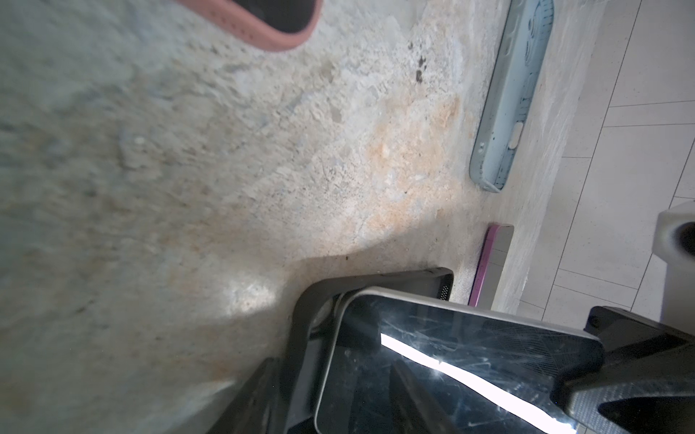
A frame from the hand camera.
The spot at (390,179) is at a depth of 12.3 centimetres.
The vector from the spot at (285,276) to the spot at (129,37) has a length of 7.2 centimetres.
In camera coordinates, the spot at (455,113) has a depth of 15.3 centimetres.
As far as I can tell, the spot at (129,37) is 5.1 centimetres from the camera.
Between the spot at (390,179) and the spot at (455,113), the distance is 7.3 centimetres.
Looking through the camera, the spot at (351,152) is about 10.0 centimetres away.
The offset in depth of the spot at (519,64) relative to the spot at (429,62) is 7.4 centimetres.
The estimated depth of the spot at (285,276) from the camera is 9.1 centimetres.
